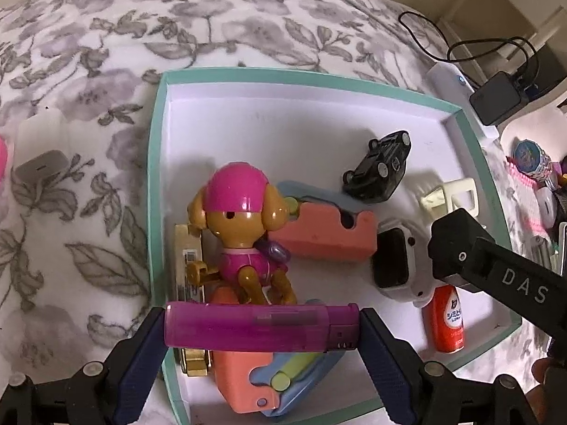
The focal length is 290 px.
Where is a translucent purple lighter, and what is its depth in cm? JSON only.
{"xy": [224, 327], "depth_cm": 10.3}
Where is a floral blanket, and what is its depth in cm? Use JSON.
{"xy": [31, 283], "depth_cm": 14.1}
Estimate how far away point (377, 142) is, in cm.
20.8
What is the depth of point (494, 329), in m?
0.196
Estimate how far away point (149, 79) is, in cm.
19.5
